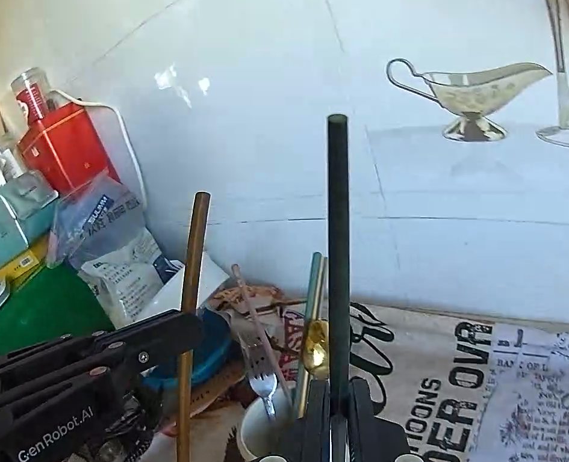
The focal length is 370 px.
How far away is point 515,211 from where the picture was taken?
29.3 cm

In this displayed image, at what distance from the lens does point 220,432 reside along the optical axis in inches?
16.51

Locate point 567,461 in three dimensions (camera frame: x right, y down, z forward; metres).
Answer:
(0.267, 0.209, 0.223)

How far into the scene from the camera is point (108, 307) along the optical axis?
0.439 m

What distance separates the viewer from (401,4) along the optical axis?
249 mm

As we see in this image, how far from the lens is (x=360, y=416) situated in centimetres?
9.1

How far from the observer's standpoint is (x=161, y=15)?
0.360 meters

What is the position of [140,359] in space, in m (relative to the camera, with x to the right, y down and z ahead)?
(-0.062, 0.051, 0.143)

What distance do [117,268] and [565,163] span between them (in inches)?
19.56

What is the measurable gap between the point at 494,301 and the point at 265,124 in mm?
313

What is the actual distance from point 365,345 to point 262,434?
196mm

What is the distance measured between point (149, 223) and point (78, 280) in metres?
0.168

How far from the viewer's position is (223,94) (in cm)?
38.9

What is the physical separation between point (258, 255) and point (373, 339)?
0.195 m

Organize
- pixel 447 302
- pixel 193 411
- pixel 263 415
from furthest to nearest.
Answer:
pixel 193 411
pixel 447 302
pixel 263 415

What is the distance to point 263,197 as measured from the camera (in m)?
0.450

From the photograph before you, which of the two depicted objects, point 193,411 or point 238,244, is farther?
point 238,244

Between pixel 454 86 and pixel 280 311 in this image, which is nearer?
pixel 454 86

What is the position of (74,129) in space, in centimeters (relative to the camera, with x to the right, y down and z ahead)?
(-33.3, -17.4, 50.8)

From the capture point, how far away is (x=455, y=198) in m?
0.323

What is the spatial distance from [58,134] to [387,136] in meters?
0.475

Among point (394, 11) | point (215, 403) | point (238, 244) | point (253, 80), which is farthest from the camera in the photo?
point (238, 244)

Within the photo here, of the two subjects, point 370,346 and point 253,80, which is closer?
point 253,80
